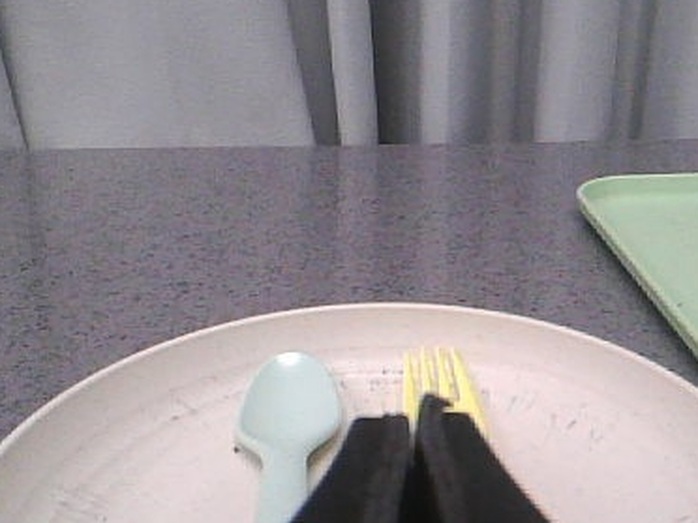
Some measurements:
| the surface at <233, 122> depth (from camera) | 640mm. |
| pale blue spoon position in the image | <289, 417> |
